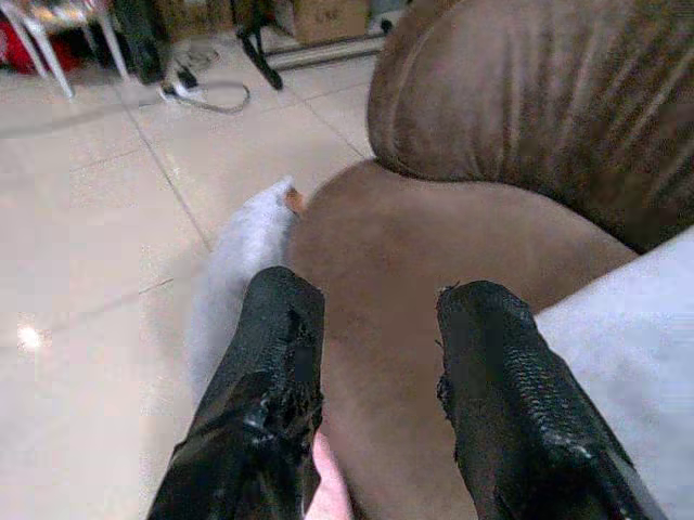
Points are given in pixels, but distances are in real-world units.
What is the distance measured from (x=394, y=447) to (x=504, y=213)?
0.393m

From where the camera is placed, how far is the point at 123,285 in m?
1.013

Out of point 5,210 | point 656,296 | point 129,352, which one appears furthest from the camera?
point 5,210

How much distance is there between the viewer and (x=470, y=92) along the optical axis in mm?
633

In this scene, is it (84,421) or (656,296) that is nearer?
(656,296)

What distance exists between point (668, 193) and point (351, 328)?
0.463 metres

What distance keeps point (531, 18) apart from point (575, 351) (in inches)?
18.04

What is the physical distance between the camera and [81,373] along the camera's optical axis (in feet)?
2.881

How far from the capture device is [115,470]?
767 millimetres

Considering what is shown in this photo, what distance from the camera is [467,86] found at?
62.8cm

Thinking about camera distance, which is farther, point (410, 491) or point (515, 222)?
point (515, 222)

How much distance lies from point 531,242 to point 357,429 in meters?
0.364

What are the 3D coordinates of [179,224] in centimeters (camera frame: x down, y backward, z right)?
(-8.6, -114.3, -44.5)

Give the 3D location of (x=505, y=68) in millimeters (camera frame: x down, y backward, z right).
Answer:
(-268, -619, 221)

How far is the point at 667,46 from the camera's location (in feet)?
1.831

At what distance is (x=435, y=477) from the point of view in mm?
420

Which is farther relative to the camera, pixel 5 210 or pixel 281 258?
pixel 5 210

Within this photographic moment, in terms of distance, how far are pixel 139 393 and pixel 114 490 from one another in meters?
0.170

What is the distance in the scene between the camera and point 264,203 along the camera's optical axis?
2.319 ft

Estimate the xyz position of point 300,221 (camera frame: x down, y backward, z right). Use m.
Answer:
(-0.056, -0.676, -0.075)

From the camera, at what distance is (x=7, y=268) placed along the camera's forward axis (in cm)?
103.0

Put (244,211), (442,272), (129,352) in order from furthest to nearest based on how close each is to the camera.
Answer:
(129,352), (244,211), (442,272)

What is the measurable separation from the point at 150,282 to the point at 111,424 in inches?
12.87
